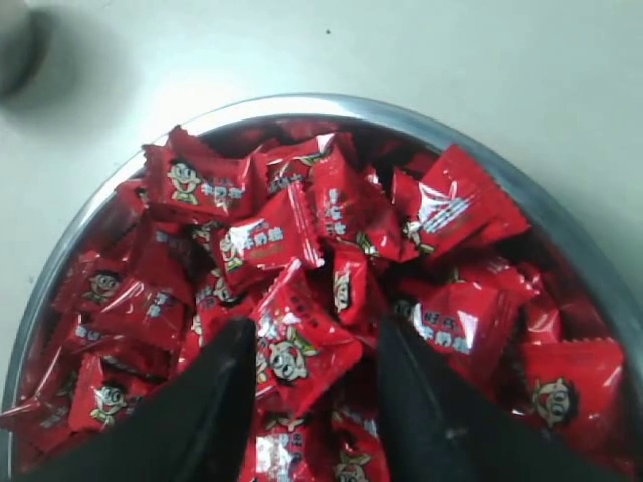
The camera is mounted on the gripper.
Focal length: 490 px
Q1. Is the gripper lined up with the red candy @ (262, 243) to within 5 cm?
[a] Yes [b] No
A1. a

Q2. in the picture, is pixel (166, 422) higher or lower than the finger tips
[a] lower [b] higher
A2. a

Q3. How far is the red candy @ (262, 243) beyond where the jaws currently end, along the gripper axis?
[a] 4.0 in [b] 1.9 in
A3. b

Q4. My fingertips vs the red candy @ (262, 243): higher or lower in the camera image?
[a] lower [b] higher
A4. a

